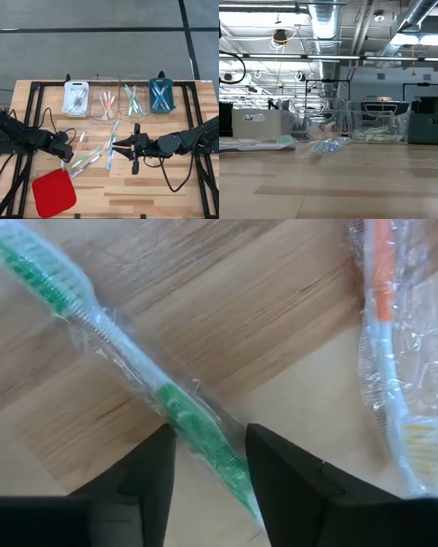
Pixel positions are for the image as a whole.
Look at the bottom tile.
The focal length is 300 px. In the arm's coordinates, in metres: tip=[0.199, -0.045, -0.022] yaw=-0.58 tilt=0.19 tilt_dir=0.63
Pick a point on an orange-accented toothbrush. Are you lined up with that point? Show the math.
Orange-accented toothbrush: at (384, 339)
Spot straight below the gripper: (215, 437)
Offset right in the image ≈ 0.055 m
Offset up in the image ≈ 0.036 m
Image right, in the arm's axes = (cos(yaw), sin(yaw)) = (cos(-0.58), sin(-0.58)) = (0.836, -0.548)
Image up, in the arm's axes = (-sin(yaw), cos(yaw)) = (0.548, 0.836)
Move = offset right × image right + offset up × image up = 0.055 × (0.836, -0.548) + 0.036 × (0.548, 0.836) = (0.066, 0.000) m
Target = tip + move = (0.199, -0.045) + (0.066, 0.000) = (0.265, -0.045) m
Distance to move = √(0.066² + 0.000²) = 0.066 m
Lined up (within 0.02 m)? 0.066 ≥ 0.02, so no
